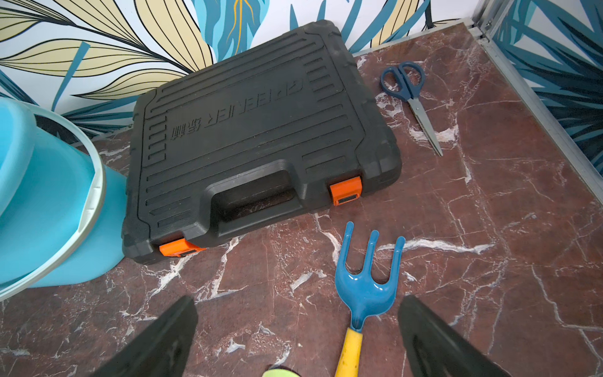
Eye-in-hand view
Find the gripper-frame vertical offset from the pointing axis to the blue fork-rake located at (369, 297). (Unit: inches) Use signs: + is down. 5.4
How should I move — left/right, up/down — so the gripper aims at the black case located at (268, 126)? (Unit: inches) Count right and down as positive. -1.5, -1.1
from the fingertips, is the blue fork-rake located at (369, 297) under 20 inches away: yes
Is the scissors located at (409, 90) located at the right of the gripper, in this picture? yes
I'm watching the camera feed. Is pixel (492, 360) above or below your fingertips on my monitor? below
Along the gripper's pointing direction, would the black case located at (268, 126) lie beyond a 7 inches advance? yes
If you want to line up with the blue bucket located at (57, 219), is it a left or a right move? left
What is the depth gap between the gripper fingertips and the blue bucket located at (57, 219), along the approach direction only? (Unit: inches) 5.3
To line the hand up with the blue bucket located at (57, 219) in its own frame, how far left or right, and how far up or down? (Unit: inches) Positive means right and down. -10.7, 2.0
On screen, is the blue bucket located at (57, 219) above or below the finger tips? above
